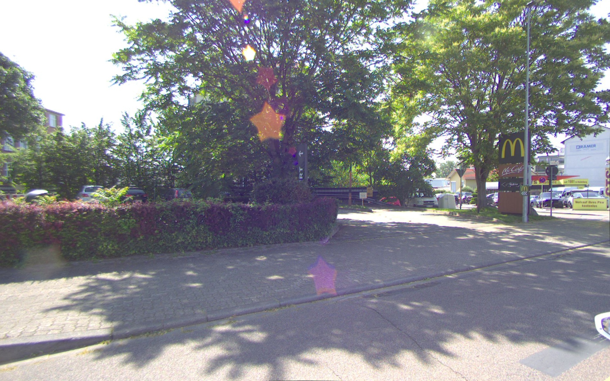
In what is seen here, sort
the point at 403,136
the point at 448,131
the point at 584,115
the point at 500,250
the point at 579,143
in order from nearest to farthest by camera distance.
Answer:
the point at 500,250
the point at 584,115
the point at 448,131
the point at 403,136
the point at 579,143

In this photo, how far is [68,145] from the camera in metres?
25.1

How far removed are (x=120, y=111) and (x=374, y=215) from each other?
2254cm

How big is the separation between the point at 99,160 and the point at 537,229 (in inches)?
1229

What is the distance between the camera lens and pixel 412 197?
2707 centimetres

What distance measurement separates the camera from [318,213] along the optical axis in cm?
881

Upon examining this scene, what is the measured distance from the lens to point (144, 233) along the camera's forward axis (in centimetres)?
651

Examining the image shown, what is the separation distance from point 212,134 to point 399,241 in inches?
282

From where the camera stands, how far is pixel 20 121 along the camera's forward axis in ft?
56.6

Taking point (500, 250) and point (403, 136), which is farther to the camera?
point (403, 136)

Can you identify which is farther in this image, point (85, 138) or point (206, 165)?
point (85, 138)

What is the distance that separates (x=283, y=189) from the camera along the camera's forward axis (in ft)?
29.9

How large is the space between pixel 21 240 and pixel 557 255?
1170 centimetres

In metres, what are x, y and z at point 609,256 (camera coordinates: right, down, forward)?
(7.68, 1.55, 7.95)

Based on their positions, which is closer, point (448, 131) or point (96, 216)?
point (96, 216)

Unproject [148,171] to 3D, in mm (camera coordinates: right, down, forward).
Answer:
(-13388, -1753, 26434)

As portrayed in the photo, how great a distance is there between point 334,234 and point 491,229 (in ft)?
21.6

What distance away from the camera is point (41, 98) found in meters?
19.0

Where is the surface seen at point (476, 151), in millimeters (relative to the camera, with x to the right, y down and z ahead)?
(10750, -2530, 19932)

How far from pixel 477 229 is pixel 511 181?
7.04 m

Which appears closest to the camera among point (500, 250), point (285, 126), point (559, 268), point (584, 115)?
point (559, 268)

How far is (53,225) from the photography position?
569 cm

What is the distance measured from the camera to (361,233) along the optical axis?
9.88 m
